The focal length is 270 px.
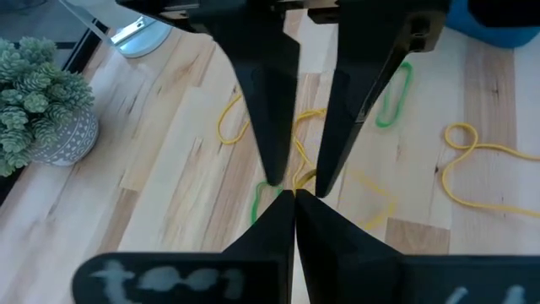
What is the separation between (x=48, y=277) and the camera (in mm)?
308

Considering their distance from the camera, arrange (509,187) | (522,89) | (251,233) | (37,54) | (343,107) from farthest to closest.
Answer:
(37,54)
(522,89)
(509,187)
(343,107)
(251,233)

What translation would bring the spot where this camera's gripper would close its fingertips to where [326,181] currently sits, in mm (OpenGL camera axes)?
(12, 8, -3)

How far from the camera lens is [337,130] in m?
0.105

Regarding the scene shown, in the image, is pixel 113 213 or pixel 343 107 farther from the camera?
pixel 113 213

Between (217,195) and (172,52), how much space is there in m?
0.242

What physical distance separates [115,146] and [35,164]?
143 mm

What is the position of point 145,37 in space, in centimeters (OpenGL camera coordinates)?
(-19.5, 18.1, -41.9)

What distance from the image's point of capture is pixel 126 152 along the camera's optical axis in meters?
0.349

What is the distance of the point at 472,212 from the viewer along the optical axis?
8.43 inches

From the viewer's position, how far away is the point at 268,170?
0.403 ft

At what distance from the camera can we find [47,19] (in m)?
2.368

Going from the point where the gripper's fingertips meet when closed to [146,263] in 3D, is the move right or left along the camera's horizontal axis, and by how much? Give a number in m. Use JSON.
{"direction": "left", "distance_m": 0.026}

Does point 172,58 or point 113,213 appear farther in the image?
point 172,58

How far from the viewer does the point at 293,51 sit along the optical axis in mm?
138

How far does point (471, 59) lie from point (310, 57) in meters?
0.161

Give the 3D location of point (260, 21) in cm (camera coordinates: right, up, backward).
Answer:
(-0.5, 5.4, -11.0)

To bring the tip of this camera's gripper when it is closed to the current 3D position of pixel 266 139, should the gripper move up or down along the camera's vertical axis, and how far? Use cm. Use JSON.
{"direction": "up", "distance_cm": 2.6}

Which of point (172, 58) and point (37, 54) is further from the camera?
point (172, 58)

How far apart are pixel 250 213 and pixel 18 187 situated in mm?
358

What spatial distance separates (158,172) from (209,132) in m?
0.077

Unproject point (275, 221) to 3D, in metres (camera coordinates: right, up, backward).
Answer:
(0.001, -0.019, -0.076)

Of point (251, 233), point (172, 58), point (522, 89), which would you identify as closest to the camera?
point (251, 233)

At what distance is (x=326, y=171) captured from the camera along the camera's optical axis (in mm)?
111

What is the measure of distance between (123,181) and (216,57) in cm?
20.1

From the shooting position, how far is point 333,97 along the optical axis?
0.102m

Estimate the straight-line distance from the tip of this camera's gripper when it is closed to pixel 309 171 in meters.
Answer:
0.158
